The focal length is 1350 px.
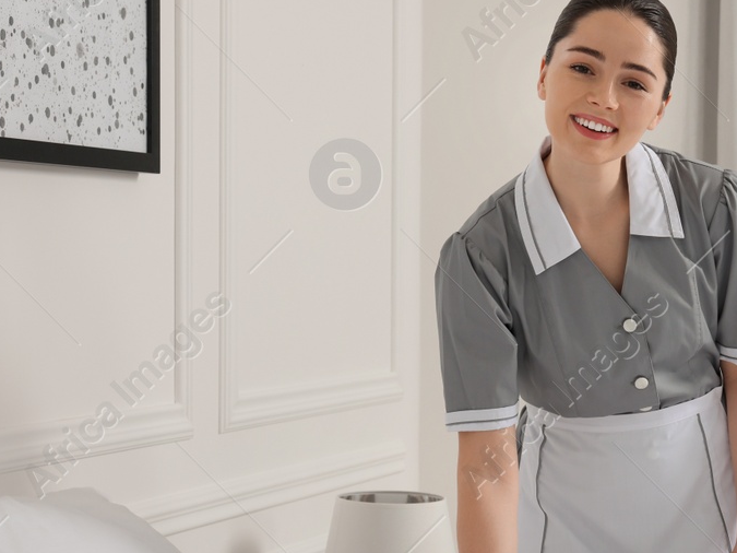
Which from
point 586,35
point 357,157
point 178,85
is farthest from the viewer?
point 357,157

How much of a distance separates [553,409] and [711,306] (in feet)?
0.94

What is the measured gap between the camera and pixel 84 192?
197 cm

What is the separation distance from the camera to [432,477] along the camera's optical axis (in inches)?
115

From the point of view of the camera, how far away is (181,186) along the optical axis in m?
2.16

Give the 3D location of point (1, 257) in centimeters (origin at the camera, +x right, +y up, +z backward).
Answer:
(-47, 2, -183)

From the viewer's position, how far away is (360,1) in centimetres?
267

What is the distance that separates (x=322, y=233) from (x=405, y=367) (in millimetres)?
441

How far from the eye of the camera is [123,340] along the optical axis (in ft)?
6.68

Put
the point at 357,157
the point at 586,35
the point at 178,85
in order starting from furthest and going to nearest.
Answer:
the point at 357,157 → the point at 178,85 → the point at 586,35

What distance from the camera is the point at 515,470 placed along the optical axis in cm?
183

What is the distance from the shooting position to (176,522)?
209 centimetres

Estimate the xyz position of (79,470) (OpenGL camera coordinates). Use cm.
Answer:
(-40, -27, -192)

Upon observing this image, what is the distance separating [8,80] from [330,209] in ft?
2.81

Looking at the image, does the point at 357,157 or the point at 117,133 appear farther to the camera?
the point at 357,157

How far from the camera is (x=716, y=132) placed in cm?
306

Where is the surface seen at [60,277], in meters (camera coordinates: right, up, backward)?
(-0.41, 0.00, -1.93)

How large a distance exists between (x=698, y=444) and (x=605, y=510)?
0.57 feet

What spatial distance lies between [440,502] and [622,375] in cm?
45

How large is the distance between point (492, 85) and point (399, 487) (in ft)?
2.90

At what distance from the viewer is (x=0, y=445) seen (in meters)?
1.80

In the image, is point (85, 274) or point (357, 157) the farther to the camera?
point (357, 157)

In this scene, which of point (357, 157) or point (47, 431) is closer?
point (47, 431)
